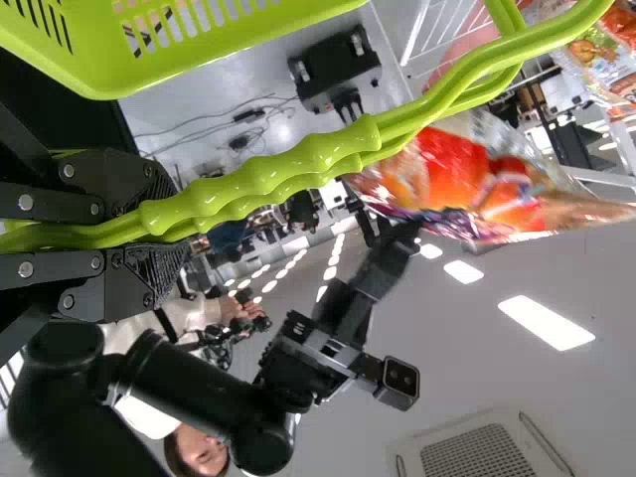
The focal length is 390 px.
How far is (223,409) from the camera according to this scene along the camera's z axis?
42.2 cm

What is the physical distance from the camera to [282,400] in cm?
41.9

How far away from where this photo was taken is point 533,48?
13.3 cm

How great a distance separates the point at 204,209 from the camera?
13.9cm

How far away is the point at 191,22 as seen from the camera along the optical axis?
0.976 feet

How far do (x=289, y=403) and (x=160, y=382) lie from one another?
0.481ft

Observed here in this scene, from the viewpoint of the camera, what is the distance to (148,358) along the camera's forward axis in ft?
1.464

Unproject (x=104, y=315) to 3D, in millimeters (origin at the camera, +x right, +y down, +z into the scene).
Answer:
(-79, 30, 144)

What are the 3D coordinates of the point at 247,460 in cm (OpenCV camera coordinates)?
(-7.2, 23.3, 40.0)

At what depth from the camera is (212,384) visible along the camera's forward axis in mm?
439

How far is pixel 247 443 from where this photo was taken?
1.324ft

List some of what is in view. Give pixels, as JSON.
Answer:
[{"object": "basket handles", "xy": [268, 180]}]
